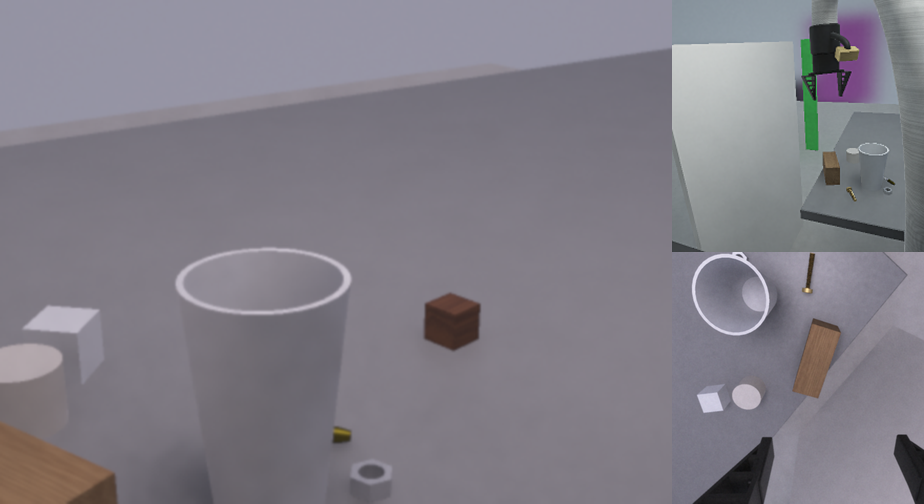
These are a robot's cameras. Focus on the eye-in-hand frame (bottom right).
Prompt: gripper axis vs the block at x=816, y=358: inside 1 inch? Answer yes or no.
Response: Yes.

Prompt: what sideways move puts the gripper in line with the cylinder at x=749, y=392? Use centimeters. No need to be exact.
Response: Left by 11 centimeters.

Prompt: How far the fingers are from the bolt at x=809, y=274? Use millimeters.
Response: 255 millimeters.

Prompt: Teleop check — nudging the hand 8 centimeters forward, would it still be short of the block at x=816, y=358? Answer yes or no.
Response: Yes.

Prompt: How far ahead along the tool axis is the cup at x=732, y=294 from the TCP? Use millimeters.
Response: 216 millimeters.

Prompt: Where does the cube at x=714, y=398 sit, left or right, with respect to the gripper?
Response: Left.

